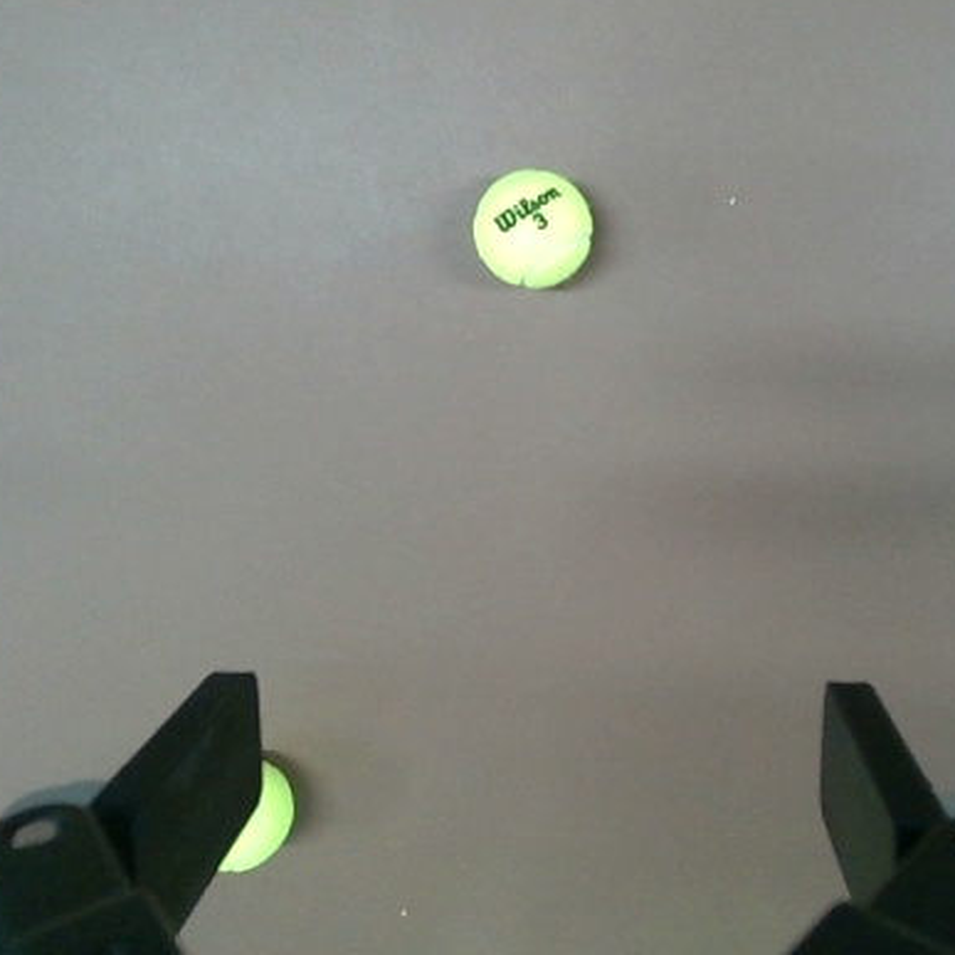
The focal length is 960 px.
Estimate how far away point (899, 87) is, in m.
0.58
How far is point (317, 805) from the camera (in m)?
0.65
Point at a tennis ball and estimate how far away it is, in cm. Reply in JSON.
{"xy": [531, 220], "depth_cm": 53.5}
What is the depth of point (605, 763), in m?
0.65
